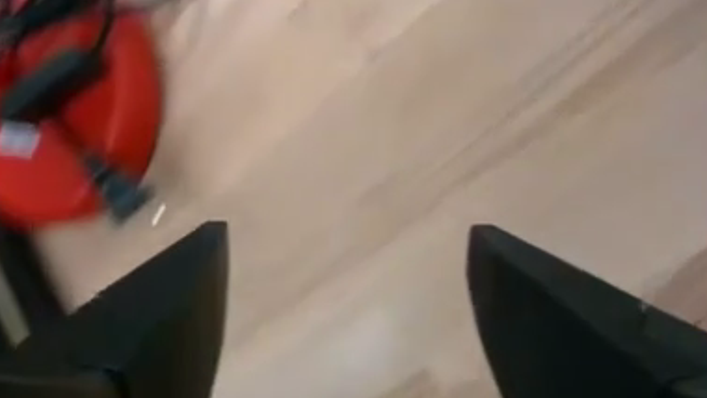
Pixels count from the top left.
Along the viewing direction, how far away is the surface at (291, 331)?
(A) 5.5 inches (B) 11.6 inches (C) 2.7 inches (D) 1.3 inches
(B) 11.6 inches
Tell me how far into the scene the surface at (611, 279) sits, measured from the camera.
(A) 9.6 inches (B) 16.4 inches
(A) 9.6 inches
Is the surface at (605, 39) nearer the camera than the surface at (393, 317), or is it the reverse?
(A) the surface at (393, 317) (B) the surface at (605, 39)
(B) the surface at (605, 39)
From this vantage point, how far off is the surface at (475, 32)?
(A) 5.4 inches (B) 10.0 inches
(B) 10.0 inches
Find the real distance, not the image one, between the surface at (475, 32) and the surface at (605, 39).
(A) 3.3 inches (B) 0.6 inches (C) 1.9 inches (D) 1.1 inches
(C) 1.9 inches
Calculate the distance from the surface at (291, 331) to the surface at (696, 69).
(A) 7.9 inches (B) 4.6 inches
(A) 7.9 inches
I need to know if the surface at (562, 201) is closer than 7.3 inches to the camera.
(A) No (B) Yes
(A) No
